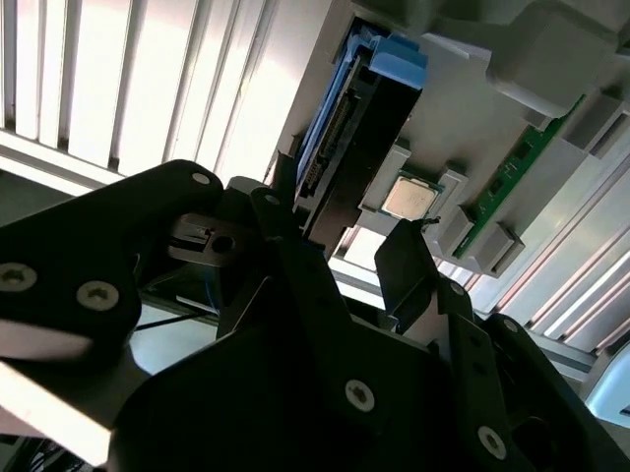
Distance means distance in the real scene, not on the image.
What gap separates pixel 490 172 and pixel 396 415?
0.26 meters

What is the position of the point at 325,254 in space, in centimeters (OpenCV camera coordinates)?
(0.5, 0.8, 15.4)

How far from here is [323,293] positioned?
81mm

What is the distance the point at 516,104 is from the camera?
0.850 ft

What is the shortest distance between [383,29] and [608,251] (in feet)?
0.87

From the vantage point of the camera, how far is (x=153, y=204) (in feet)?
0.29

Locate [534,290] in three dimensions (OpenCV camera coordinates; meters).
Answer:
(0.197, 0.051, 0.347)

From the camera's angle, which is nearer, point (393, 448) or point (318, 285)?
point (393, 448)

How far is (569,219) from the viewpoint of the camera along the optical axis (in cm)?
30.8

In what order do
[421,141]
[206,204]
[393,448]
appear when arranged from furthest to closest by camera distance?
[421,141] → [206,204] → [393,448]

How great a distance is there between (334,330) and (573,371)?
0.44m

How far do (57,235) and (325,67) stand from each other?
222mm

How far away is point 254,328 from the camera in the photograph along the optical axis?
7.7 centimetres

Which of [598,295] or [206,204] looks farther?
[598,295]

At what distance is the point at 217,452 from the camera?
54 mm

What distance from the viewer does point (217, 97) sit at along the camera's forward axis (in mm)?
275

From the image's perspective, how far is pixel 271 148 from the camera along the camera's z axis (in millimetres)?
292

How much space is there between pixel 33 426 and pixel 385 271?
11.3 centimetres

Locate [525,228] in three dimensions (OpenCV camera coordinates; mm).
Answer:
(168, -4, 308)

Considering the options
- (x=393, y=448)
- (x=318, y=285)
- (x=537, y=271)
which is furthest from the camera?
(x=537, y=271)

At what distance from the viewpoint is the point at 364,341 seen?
0.07 metres

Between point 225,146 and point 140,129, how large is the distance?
65mm

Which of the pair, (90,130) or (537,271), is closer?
(90,130)
